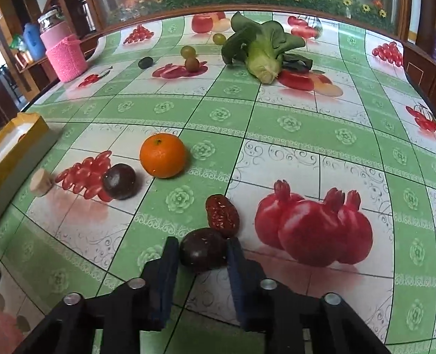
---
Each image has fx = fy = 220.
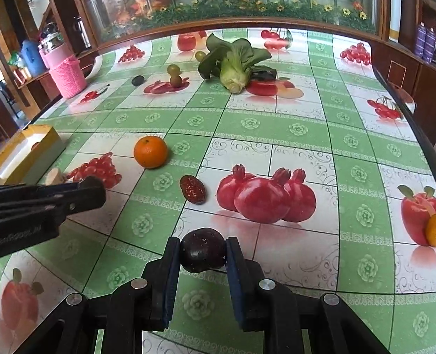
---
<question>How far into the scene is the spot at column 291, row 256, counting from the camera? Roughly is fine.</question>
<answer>6 in</answer>
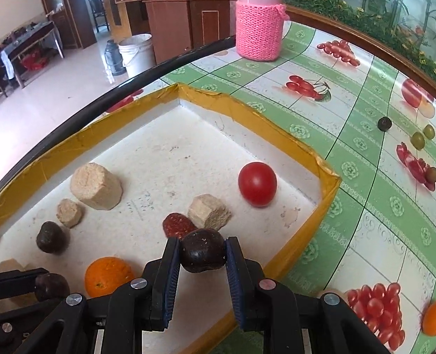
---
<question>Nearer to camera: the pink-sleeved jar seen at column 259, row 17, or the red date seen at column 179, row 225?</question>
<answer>The red date</answer>
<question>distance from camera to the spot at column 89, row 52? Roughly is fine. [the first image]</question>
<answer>43 in</answer>
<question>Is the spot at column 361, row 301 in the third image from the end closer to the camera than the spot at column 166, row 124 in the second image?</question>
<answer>Yes</answer>
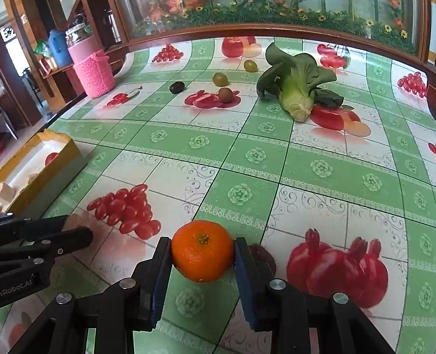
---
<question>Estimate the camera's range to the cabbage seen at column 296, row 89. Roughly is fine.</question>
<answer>9 in</answer>
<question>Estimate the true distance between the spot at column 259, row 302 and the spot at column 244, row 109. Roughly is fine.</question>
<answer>10 in</answer>
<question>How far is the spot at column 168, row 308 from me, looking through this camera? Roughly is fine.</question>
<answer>5 in</answer>
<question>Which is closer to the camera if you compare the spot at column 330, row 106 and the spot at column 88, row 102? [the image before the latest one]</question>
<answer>The spot at column 330, row 106</answer>
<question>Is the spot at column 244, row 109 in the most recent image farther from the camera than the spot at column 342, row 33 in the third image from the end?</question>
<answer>No</answer>
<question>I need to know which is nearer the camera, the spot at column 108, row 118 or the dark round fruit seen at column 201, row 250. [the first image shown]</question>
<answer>The dark round fruit seen at column 201, row 250</answer>
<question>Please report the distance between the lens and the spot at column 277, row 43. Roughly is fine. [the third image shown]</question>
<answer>11 in</answer>
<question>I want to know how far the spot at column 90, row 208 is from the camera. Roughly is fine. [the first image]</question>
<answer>6 in</answer>
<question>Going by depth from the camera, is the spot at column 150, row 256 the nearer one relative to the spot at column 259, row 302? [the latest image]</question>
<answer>No</answer>
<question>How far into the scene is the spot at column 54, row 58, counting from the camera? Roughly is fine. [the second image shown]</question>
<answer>14 in</answer>
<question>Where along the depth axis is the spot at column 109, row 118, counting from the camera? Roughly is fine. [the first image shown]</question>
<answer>9 in</answer>
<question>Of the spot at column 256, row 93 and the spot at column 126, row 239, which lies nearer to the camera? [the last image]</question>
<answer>The spot at column 126, row 239</answer>
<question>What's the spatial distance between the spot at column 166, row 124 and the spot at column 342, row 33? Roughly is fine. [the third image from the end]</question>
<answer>44 in</answer>
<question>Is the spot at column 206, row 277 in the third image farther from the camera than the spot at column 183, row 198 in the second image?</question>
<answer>No</answer>
